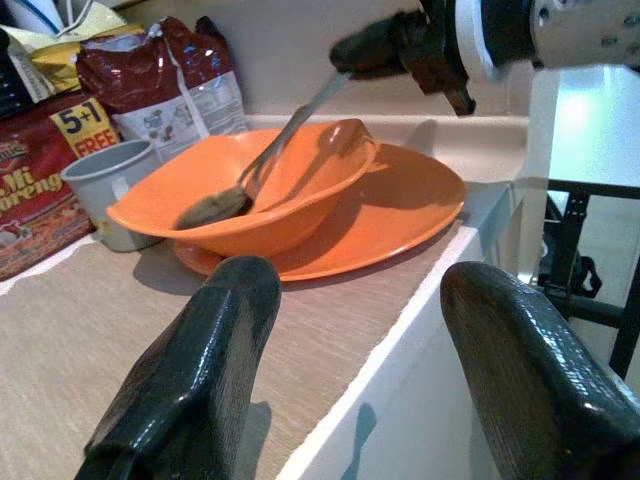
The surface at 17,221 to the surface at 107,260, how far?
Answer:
~9.8 cm
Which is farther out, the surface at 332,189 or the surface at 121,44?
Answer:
That would be the surface at 121,44.
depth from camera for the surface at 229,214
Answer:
Its depth is about 33.7 cm.
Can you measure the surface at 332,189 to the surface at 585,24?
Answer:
Close to 14.6 cm.
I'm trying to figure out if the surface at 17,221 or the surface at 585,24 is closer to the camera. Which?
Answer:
Looks like the surface at 585,24.
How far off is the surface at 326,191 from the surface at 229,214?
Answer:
12.7 cm or so.
